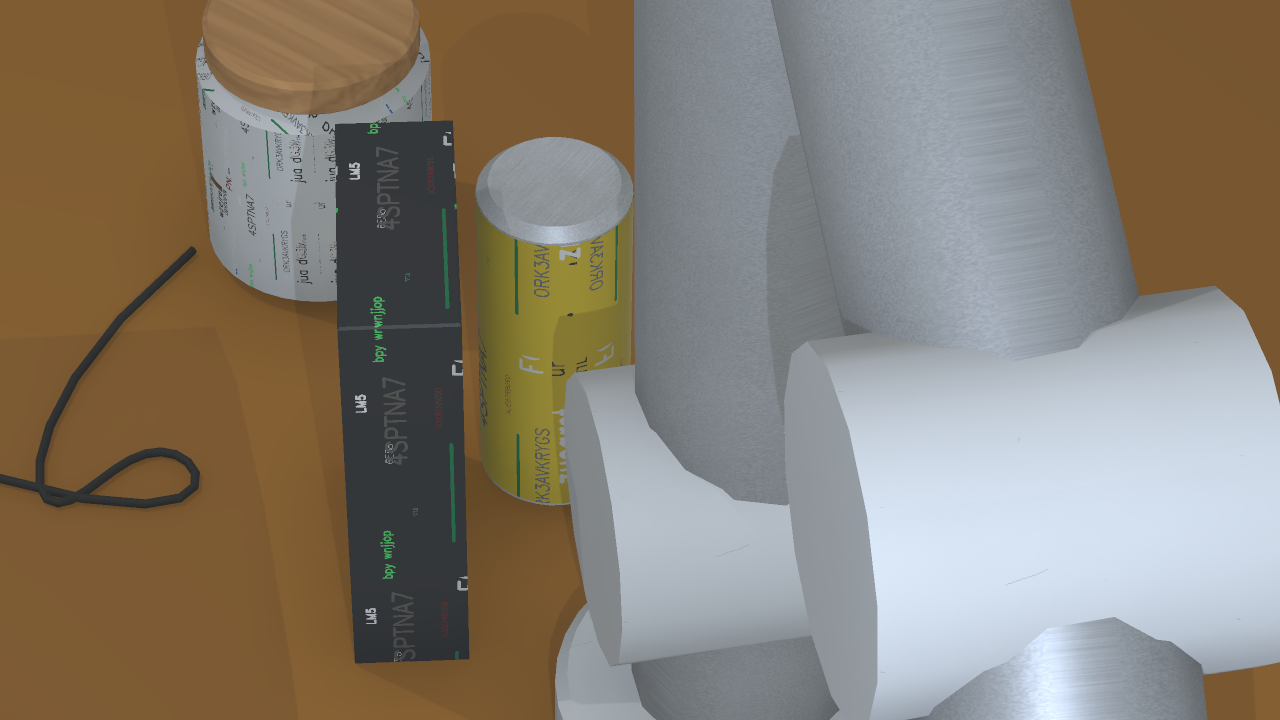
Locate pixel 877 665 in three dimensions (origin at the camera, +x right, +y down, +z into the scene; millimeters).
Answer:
(54, 70, 929)

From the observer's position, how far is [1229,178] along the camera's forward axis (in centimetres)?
156.7

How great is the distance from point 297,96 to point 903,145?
0.517 m

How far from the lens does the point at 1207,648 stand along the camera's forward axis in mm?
951

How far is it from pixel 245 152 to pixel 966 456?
23.00 inches

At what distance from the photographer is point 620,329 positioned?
1.390 m

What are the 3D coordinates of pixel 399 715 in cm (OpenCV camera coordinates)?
(-8.1, 12.0, 136.8)

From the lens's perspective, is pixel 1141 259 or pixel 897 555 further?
pixel 1141 259

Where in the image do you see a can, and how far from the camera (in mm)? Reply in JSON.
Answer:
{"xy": [547, 300], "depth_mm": 1363}

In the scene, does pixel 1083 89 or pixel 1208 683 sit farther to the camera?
pixel 1208 683

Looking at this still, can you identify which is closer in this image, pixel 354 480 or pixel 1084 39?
pixel 354 480

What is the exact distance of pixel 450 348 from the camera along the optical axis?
1.281m

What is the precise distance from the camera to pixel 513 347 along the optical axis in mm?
1384

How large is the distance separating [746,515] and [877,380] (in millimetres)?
300

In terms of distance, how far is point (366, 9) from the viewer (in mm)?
1464

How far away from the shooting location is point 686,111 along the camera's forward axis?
1.145 m

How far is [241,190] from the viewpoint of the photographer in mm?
1475

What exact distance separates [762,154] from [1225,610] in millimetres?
257
